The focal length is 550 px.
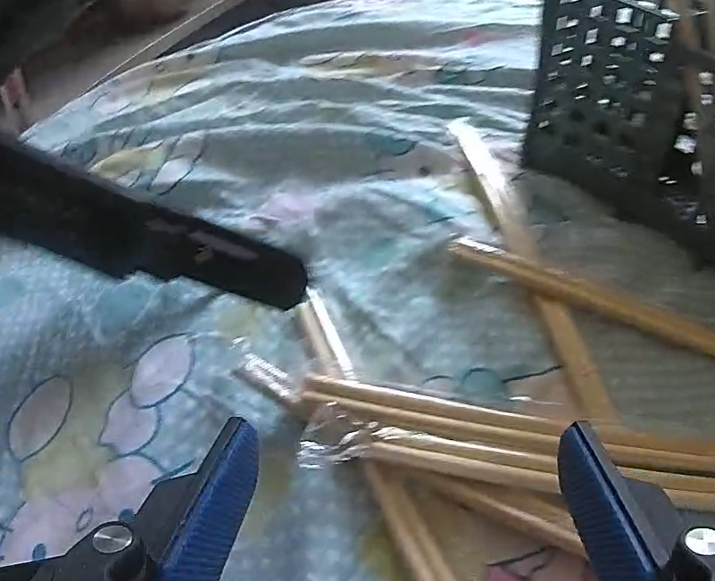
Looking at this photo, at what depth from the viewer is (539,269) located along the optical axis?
213mm

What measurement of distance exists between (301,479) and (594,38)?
21.9 centimetres

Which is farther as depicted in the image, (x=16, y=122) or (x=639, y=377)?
(x=16, y=122)

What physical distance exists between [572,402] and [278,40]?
348 mm

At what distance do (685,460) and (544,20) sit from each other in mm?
201

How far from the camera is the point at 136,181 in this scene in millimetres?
264

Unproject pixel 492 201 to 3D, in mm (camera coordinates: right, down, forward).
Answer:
(64, -43, 253)

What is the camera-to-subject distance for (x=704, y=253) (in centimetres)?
22.6

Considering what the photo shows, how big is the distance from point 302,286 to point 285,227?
76mm

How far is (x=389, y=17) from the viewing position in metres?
0.445

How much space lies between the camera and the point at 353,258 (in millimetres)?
231

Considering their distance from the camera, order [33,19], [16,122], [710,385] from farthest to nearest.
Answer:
[16,122], [710,385], [33,19]

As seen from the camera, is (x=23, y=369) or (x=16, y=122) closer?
(x=23, y=369)

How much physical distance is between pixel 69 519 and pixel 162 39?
87.1cm

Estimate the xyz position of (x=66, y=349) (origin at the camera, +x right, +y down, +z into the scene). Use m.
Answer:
(-0.119, 0.023, 0.200)

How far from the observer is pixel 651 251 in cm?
23.2

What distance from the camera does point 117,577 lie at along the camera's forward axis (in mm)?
67

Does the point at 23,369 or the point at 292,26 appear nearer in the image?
the point at 23,369

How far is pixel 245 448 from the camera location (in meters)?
0.111

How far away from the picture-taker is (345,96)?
338mm

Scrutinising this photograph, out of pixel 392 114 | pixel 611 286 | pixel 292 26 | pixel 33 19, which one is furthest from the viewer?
pixel 292 26

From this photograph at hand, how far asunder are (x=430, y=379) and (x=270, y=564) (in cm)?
8.3

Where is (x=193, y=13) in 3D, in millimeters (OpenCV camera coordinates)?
(-319, -516, 907)
